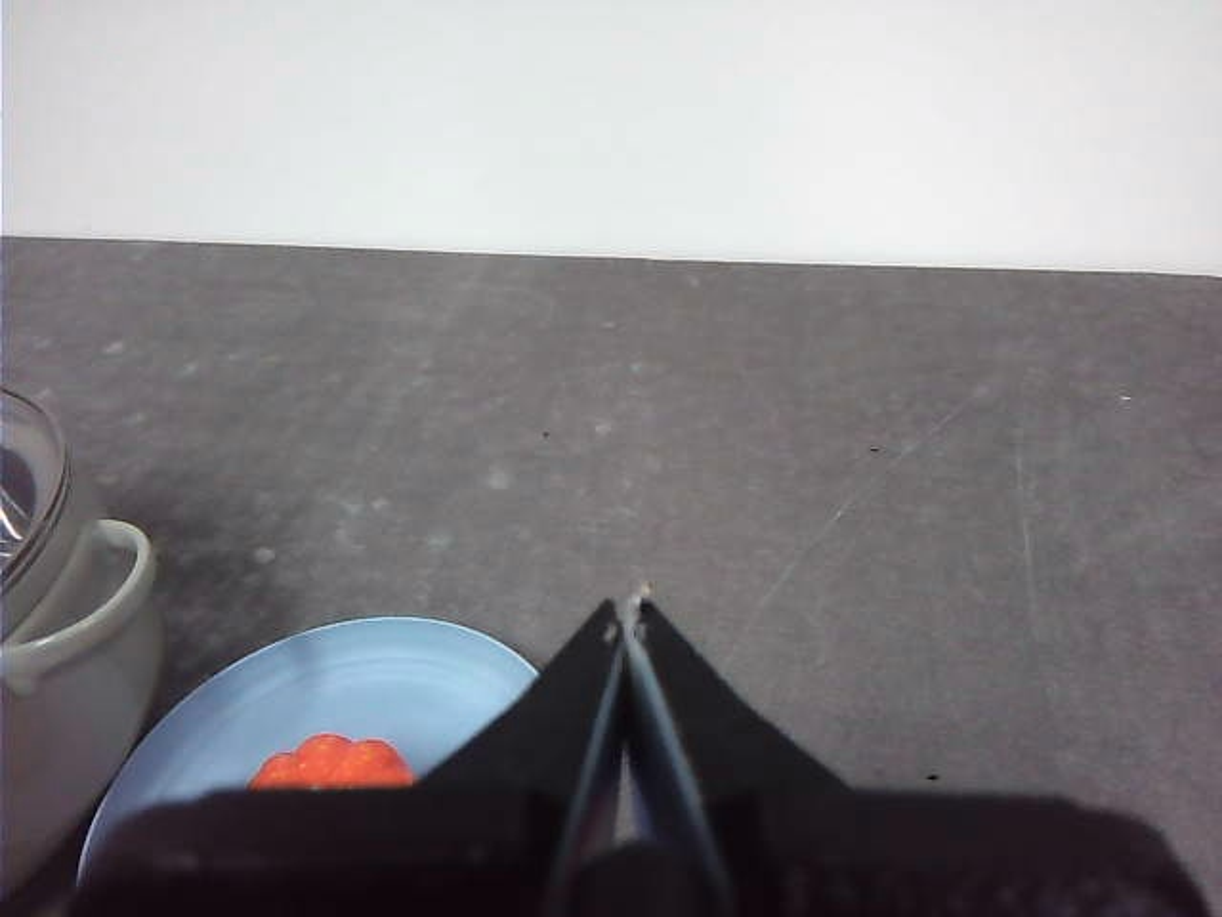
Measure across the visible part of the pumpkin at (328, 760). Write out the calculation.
Physical size ≈ 5.3 cm
Endpoints: (263, 762), (403, 759)
Size in the image = √((403 - 263)² + (762 - 759)²) = 140 px
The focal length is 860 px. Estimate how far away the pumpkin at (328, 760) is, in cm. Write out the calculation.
Distance from the camera = focal length × physical size / size in the image = 860 × 5.3 / 140 = 32.6 cm
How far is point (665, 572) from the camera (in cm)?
48.9
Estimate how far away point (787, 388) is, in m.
0.634
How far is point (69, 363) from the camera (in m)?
0.665
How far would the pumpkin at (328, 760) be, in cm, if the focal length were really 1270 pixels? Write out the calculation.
Distance from the camera = focal length × physical size / size in the image = 1270 × 5.3 / 140 = 48.1 cm
